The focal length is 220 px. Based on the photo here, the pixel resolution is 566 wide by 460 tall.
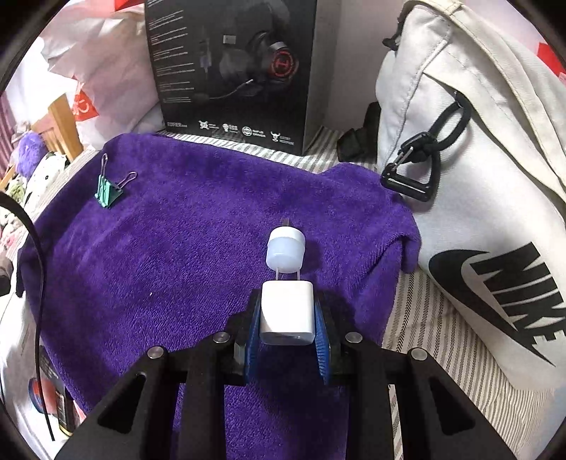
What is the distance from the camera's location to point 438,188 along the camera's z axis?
9.4cm

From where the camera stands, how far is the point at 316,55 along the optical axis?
135 millimetres

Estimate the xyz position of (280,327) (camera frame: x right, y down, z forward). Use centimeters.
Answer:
(-0.3, 4.1, 9.5)

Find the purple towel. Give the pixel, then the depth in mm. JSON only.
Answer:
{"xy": [198, 248], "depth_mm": 146}

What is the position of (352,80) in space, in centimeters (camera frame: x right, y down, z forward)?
(7.9, -19.4, 20.3)

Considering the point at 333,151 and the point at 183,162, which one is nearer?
the point at 183,162

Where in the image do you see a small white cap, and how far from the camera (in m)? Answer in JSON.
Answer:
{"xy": [286, 253], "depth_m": 0.125}

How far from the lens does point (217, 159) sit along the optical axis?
0.538 feet

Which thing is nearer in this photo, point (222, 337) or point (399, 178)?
point (222, 337)

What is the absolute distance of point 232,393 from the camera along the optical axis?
0.095 m

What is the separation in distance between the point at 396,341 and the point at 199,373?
11.9 centimetres

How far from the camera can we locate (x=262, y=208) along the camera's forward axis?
0.536 feet

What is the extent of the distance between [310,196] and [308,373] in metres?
0.113

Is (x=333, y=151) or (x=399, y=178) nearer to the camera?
(x=399, y=178)

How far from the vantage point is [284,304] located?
0.102 meters

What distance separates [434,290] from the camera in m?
0.138

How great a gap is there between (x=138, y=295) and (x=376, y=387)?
149 millimetres

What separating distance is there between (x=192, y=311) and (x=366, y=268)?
0.358 feet

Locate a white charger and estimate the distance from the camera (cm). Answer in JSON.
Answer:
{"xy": [287, 313], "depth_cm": 9.9}

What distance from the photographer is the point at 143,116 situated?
0.225 meters
